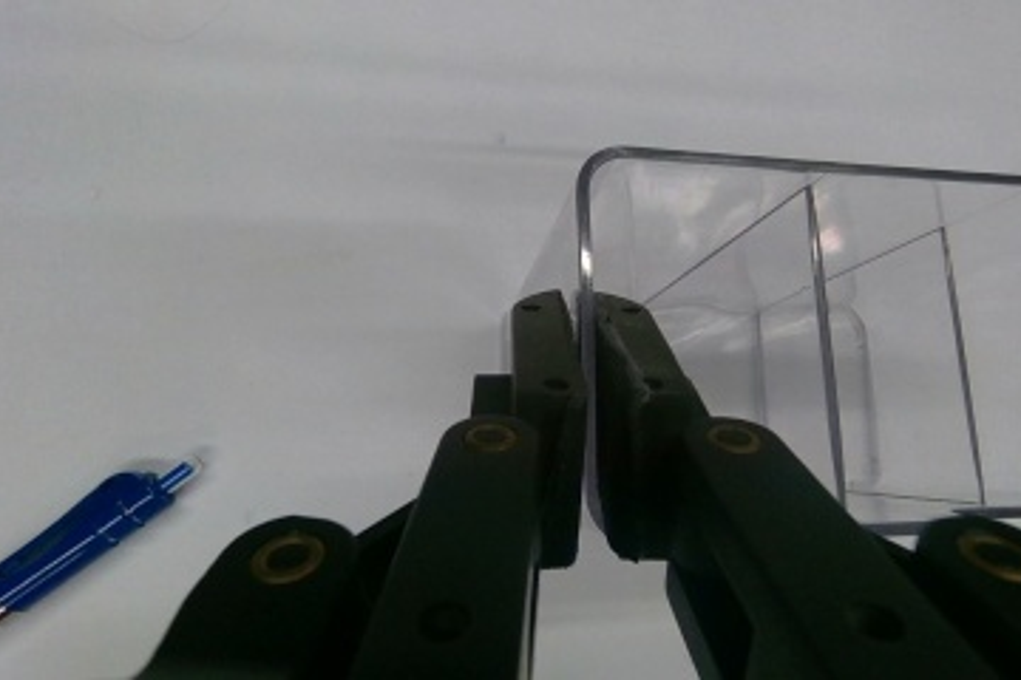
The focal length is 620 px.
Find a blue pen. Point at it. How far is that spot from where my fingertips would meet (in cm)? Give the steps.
Where the fingertips would meet: pixel (586, 381), depth ≈ 11.4 cm
Blue pen: pixel (134, 494), depth ≈ 16.3 cm
Forward = object depth − fingertip depth = 16.3 − 11.4 = 4.9 cm
Right of the fingertips ≈ -11.6 cm
Down from the fingertips ≈ 3.4 cm
Distance = √(forward² + right² + down²) = √(4.9² + (-11.6)² + 3.4²) = 13.0 cm
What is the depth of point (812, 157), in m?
0.219
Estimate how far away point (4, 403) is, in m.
0.169
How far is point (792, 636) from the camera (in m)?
0.049
